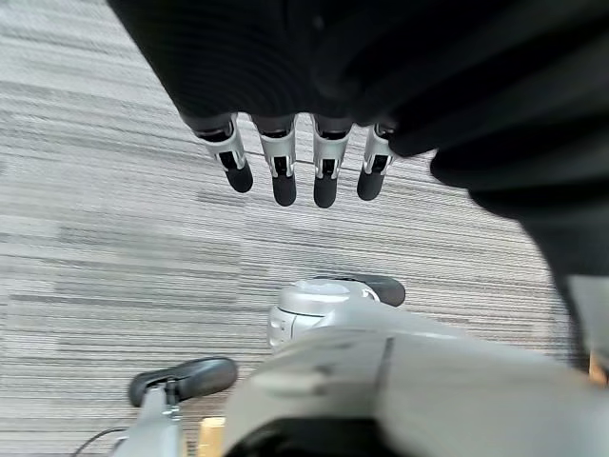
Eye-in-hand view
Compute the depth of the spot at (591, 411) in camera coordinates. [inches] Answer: 3.6
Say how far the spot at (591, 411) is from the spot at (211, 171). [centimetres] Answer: 55.3
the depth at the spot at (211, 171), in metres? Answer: 0.538
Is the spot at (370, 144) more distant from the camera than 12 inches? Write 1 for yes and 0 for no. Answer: 0
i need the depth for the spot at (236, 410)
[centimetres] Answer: 16.1
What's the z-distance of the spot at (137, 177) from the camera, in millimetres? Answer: 514
